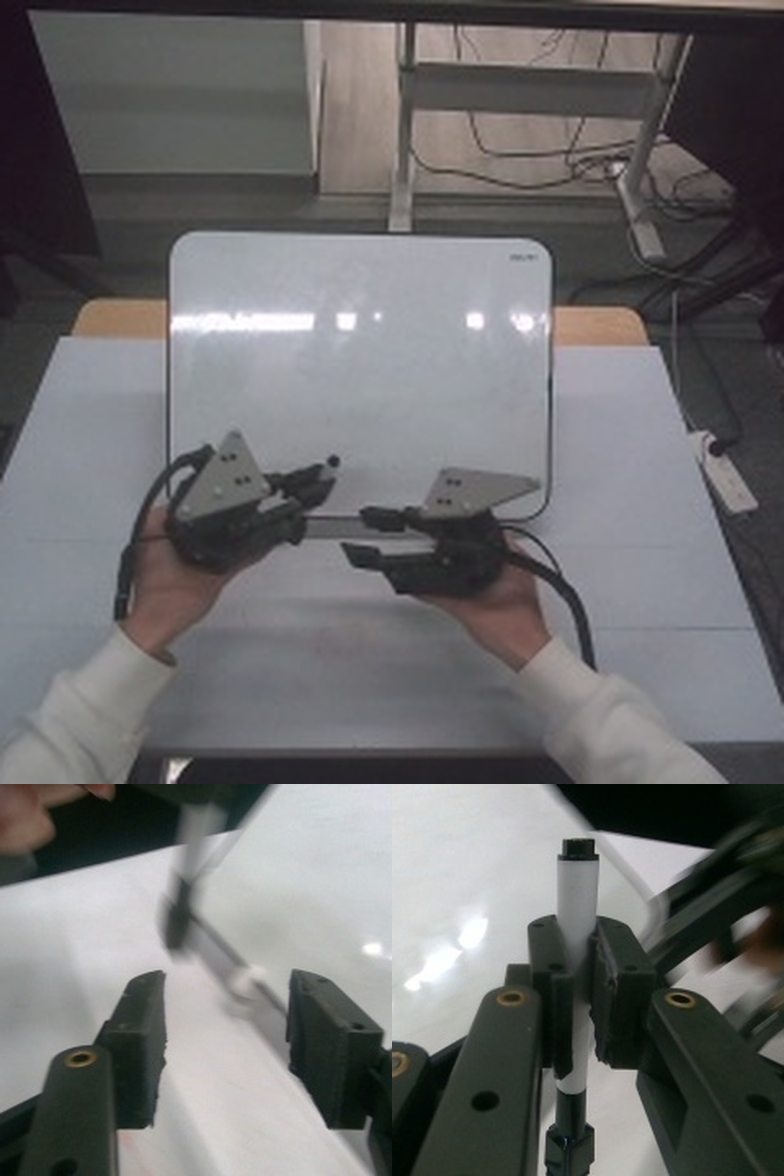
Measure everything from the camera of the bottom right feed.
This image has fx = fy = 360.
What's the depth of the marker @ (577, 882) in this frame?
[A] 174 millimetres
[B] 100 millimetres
B
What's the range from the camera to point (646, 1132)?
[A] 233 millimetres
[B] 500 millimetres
A
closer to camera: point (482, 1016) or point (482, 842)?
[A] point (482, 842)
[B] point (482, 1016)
B
